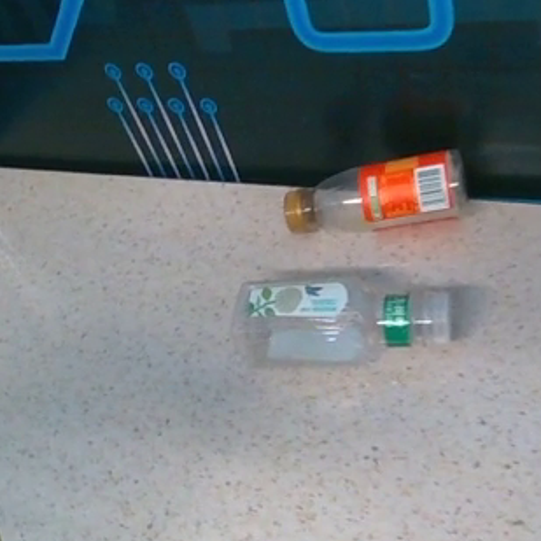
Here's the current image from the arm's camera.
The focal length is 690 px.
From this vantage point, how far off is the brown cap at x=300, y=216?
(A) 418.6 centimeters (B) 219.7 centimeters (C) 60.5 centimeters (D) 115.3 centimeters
C
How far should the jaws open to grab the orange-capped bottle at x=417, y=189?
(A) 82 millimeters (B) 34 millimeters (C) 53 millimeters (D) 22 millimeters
C
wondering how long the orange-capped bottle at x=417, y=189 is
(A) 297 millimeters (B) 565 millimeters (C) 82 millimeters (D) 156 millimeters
D
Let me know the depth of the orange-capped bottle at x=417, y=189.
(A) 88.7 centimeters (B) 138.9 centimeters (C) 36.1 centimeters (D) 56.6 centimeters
D
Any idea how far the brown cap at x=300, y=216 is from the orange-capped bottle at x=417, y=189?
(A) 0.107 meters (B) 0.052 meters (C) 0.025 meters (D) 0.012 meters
A
